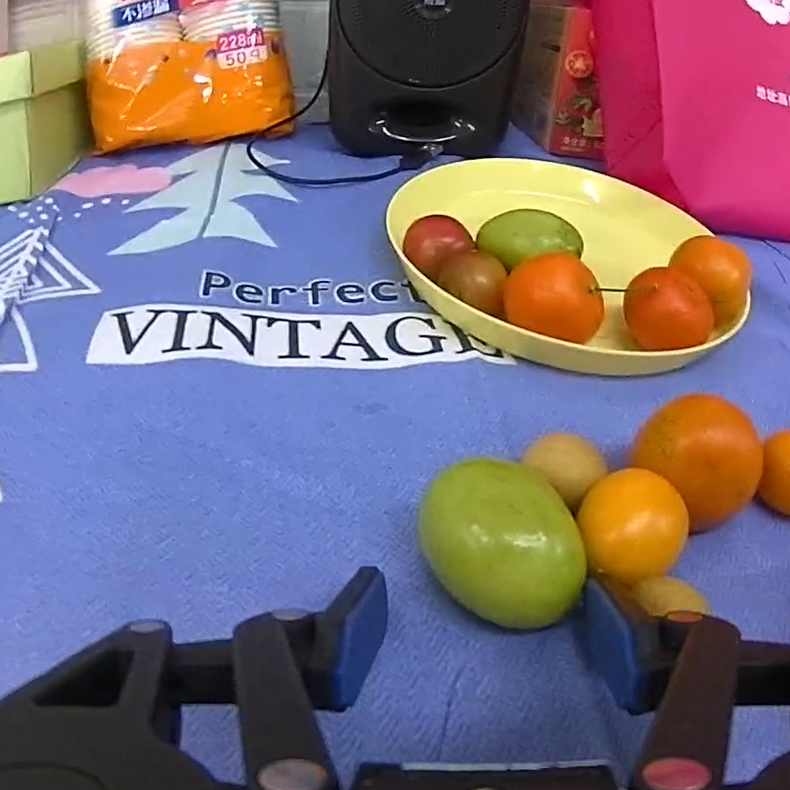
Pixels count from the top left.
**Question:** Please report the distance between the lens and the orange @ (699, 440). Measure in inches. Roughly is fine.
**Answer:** 7 inches

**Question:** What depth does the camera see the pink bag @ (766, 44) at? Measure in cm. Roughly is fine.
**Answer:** 36 centimeters

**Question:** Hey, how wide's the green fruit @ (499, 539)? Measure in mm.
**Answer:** 37 millimeters

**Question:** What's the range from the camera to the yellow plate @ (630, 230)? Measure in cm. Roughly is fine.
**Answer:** 37 centimeters

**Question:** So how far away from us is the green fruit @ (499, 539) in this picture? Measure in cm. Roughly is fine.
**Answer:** 15 centimeters

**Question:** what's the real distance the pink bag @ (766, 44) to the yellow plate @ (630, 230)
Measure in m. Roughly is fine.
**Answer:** 0.18 meters

